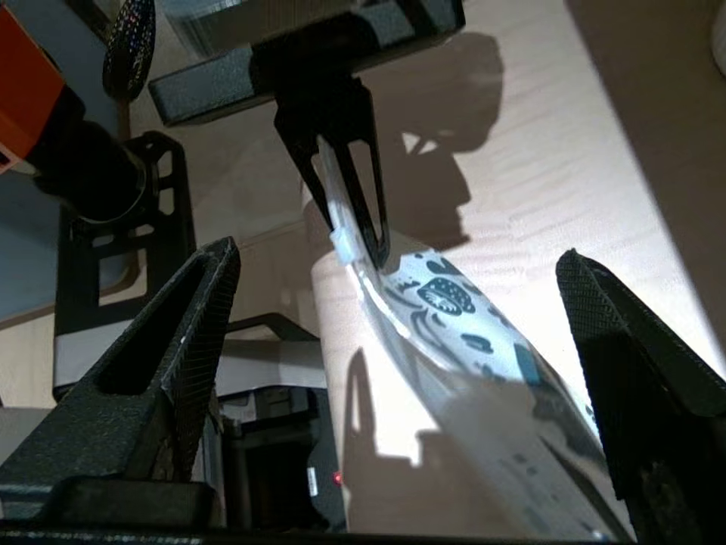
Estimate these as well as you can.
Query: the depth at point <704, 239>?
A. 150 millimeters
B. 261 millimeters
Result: B
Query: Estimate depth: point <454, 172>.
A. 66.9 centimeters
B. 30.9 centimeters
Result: B
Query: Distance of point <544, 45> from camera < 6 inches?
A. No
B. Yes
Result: A
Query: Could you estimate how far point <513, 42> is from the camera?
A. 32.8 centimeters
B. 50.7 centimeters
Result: A
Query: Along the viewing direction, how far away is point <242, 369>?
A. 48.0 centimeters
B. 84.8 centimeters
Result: B
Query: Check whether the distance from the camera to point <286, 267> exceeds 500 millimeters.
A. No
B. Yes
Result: B
